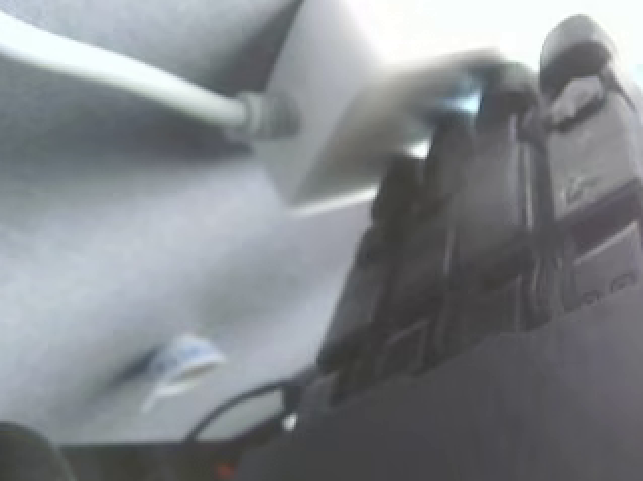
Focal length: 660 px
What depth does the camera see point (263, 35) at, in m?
Approximately 0.172 metres.
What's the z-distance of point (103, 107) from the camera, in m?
Somewhere near 0.171 metres.
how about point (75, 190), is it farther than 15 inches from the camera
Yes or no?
no
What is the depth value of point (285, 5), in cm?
I'd estimate 16.6 centimetres.
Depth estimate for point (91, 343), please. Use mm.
317 millimetres or so.
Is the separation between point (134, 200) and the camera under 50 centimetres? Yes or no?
yes
